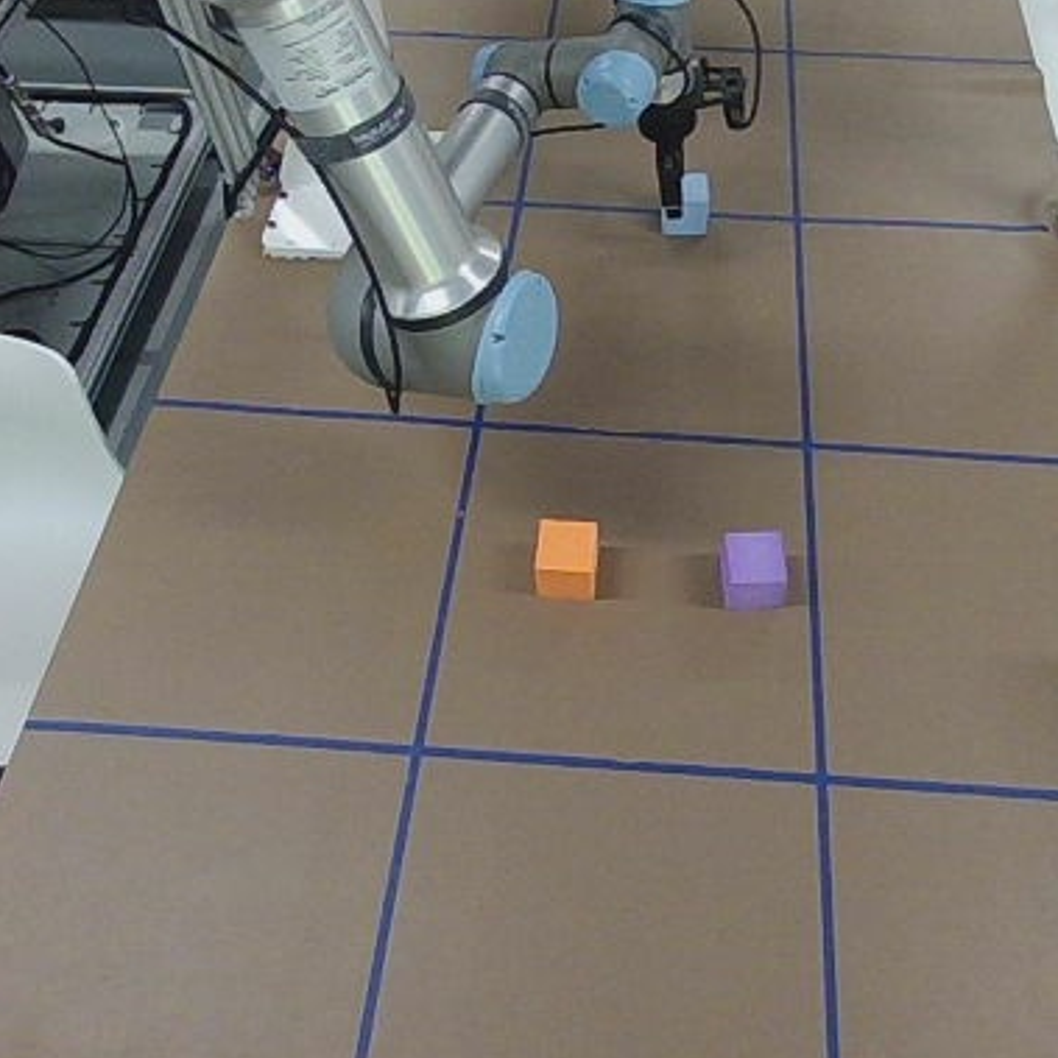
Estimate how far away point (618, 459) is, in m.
1.223
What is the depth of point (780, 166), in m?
1.527
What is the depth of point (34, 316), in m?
2.312
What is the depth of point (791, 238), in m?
1.443
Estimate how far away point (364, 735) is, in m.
1.026
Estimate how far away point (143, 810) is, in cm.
98.3
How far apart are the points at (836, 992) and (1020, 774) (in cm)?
27.9
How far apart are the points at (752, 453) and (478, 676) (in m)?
0.416
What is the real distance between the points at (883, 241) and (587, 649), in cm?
74.0
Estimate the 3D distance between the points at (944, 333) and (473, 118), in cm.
66.1
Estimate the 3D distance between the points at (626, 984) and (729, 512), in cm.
50.2
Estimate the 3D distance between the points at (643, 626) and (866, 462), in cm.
34.6
